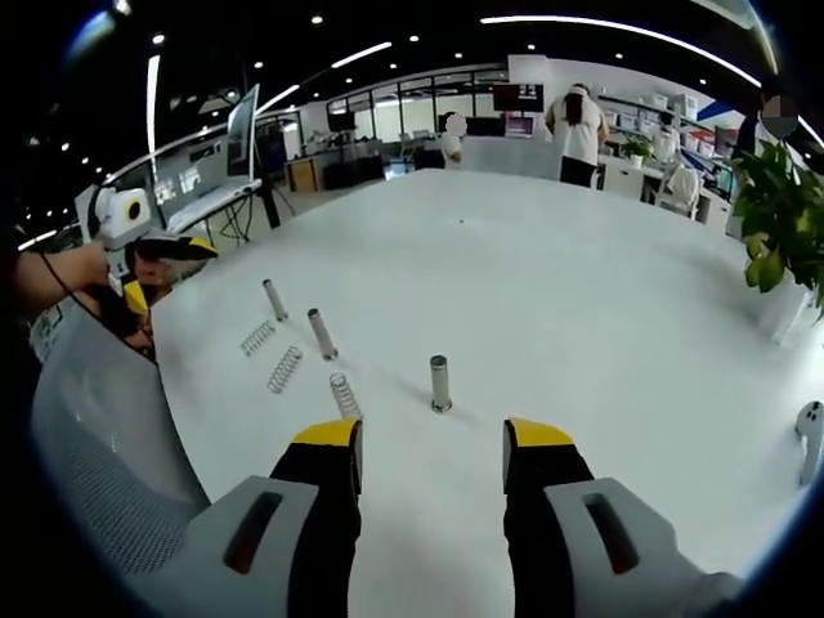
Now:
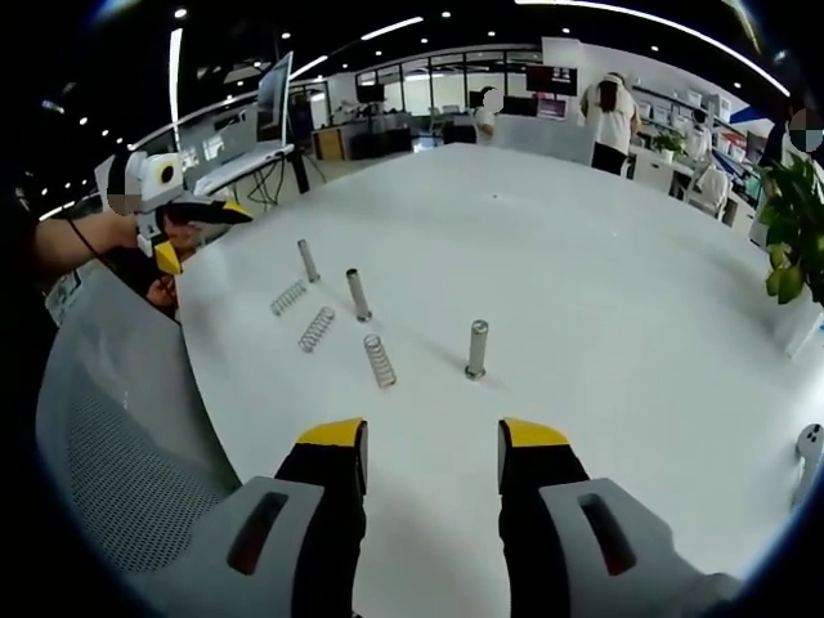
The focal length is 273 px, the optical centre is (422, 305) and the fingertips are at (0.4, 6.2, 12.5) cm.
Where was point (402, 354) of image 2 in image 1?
[368, 392]
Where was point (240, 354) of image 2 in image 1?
[213, 395]
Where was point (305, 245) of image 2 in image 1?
[271, 284]
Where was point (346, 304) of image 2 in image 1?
[313, 343]
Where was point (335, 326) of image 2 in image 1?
[302, 365]
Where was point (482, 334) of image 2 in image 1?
[442, 369]
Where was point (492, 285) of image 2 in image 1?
[457, 314]
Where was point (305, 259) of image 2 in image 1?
[272, 298]
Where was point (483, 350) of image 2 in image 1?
[446, 384]
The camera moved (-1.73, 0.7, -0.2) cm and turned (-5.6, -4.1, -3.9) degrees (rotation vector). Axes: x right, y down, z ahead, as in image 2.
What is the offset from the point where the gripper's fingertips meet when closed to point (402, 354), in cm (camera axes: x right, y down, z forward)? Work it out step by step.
In image 1: (368, 392)
Lens distortion: too large to triangulate
Estimated depth ≈ 24.0 cm
Right of the camera = (x − centre x) × depth / focal length = (402 − 422) × 24.0 / 273 = -1.8 cm
Down from the camera = (y − centre y) × depth / focal length = (354 − 305) × 24.0 / 273 = 4.3 cm
Offset = (right, down, depth) − fingertips = (-1.8, 4.3, 24.0) − (0.4, 6.2, 12.5) = (-2.2, -1.9, 11.5) cm
If I closed now, would that point be between the fingertips? no
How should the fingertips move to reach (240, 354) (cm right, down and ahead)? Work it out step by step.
In image 1: (213, 395)
Lens distortion: too large to triangulate
Estimated depth ≈ 24.9 cm
Right of the camera ≈ -20.1 cm
Down from the camera ≈ 5.5 cm
Offset = (right, down, depth) − fingertips = (-20.1, 5.5, 24.9) − (0.4, 6.2, 12.5) = (-20.5, -0.7, 12.4) cm
If I closed now, would that point be between the fingertips? no
